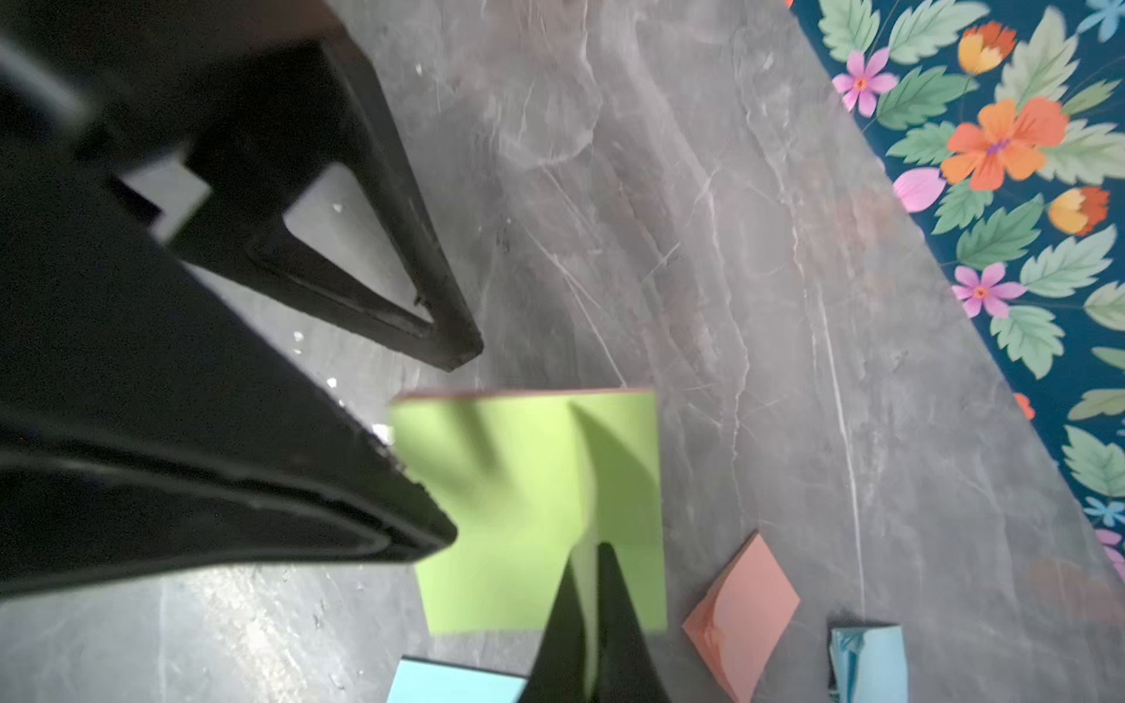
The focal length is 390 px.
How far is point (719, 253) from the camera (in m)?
0.311
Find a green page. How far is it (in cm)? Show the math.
Position in the image: (541, 470)
Opposite edges: (526, 394), (532, 629)
Apparent size = √((532 − 526)² + (629 − 394)²) = 235 px
Physical size ≈ 6.2 cm
Depth = focal length × physical size ÷ apparent size = 390 × 6.2 ÷ 235 = 10.3 cm
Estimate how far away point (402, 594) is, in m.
0.191
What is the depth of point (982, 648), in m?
0.319
